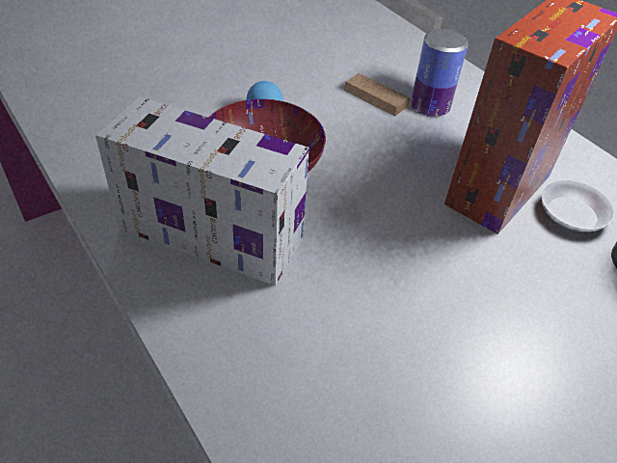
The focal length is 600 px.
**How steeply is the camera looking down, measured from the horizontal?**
about 47°

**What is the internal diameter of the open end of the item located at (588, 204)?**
about 0.092 m

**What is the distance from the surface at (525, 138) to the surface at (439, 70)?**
about 0.259 m

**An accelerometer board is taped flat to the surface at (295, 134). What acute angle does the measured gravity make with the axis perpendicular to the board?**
about 45°

